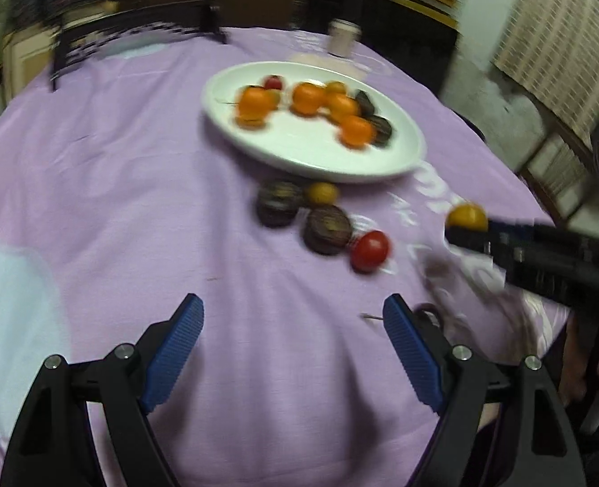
Question: Tell me how far into the scene point (511, 166) sits, measured from the camera.
Answer: 1163 mm

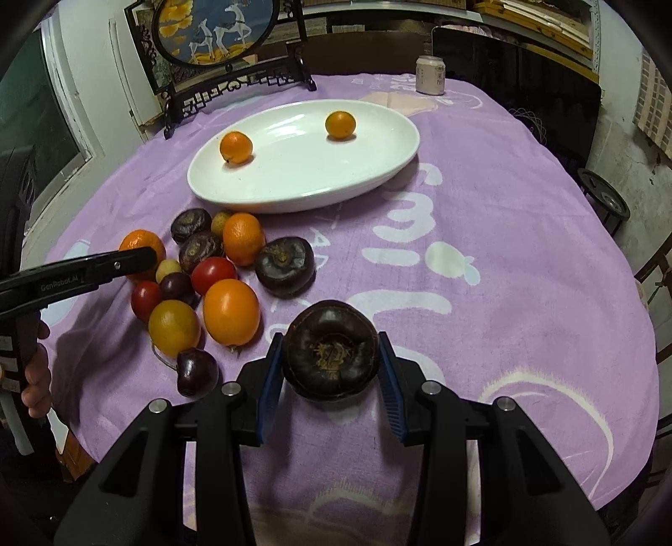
Question: Tell me how far into the scene point (204, 211) sits, measured from the camera.
Answer: 213 mm

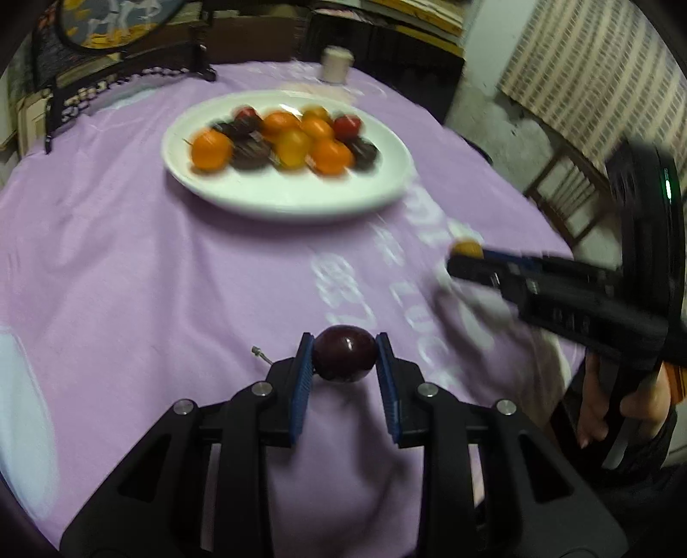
Question: Tell me how far into the scene point (524, 123) sits, measured from the camera.
Answer: 1037 mm

